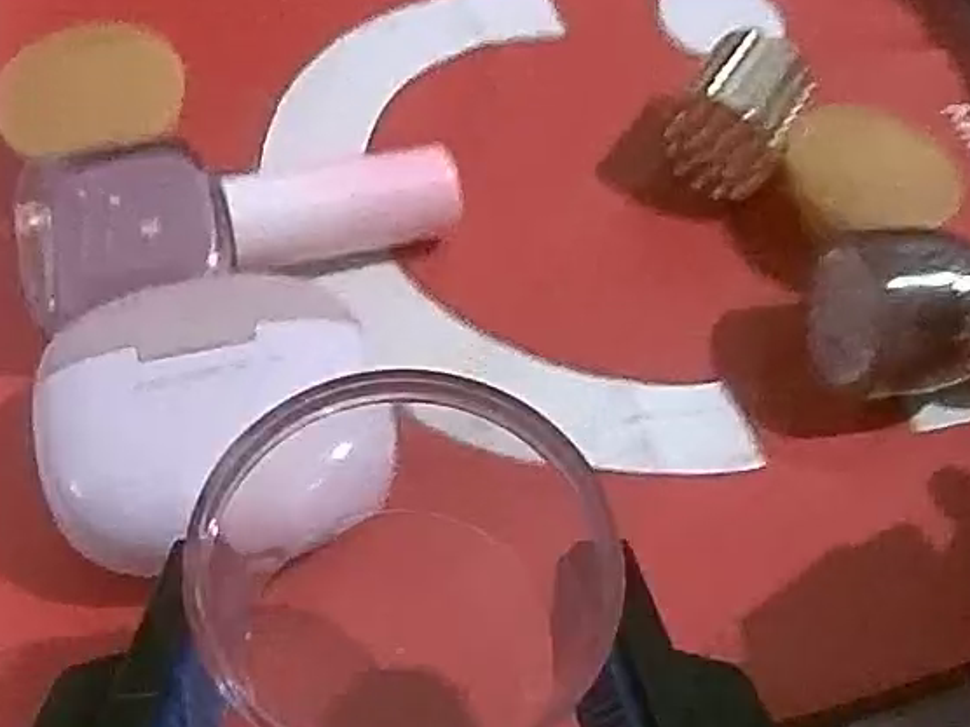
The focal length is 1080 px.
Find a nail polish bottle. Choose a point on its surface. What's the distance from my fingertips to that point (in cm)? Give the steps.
Where the fingertips would meet: at (392, 580), depth ≈ 13.1 cm
Nail polish bottle: at (126, 220), depth ≈ 17.3 cm
Forward = object depth − fingertip depth = 17.3 − 13.1 = 4.2 cm
Right of the fingertips ≈ -4.4 cm
Down from the fingertips ≈ -4.8 cm
Straight-line distance = √(forward² + right² + down²) = √(4.2² + (-4.4)² + (-4.8)²) = 7.7 cm
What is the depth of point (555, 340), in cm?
18.9
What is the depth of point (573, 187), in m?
0.215
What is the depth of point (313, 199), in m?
0.186
